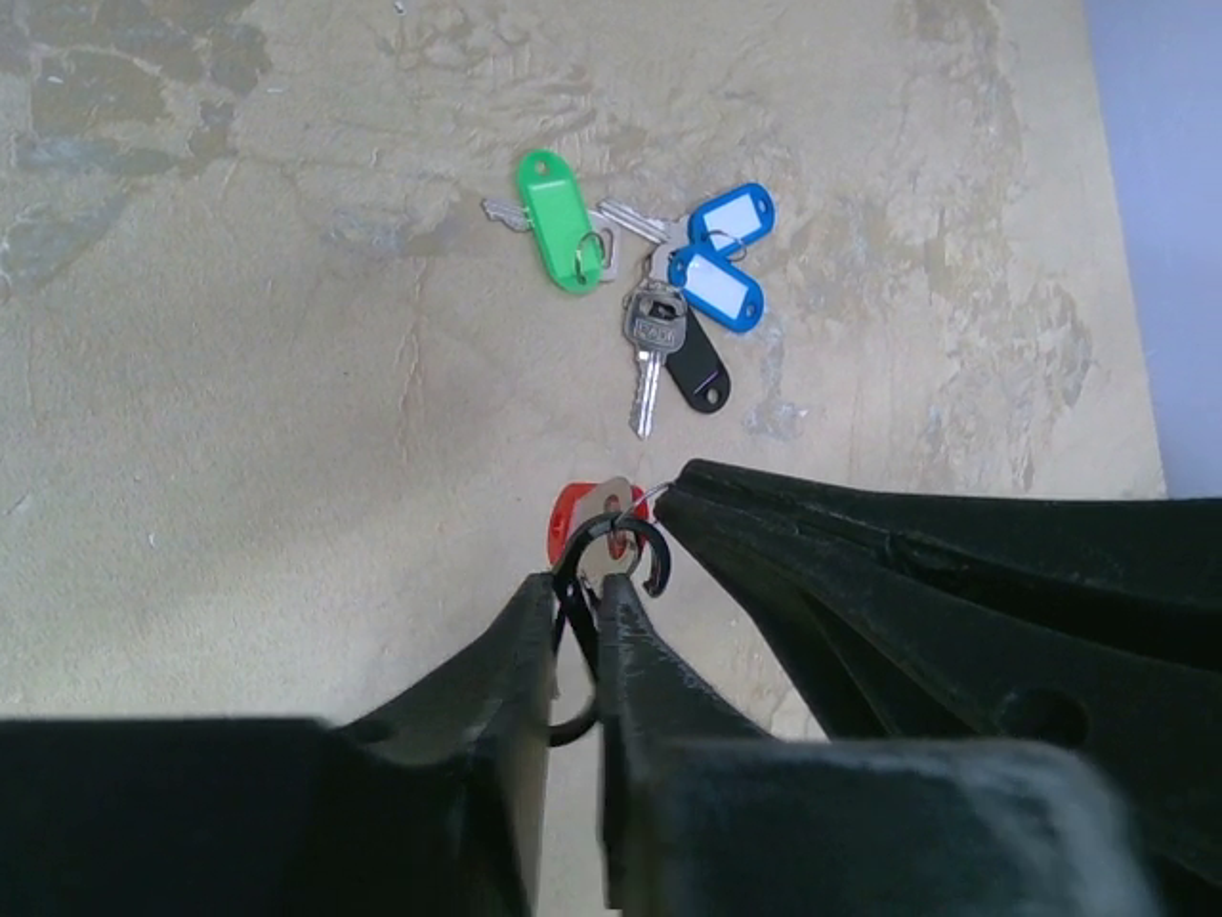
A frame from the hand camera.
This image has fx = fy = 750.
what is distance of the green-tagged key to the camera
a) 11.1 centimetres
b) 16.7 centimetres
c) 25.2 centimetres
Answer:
c) 25.2 centimetres
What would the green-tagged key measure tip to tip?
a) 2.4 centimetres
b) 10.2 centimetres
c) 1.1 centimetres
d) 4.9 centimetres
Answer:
d) 4.9 centimetres
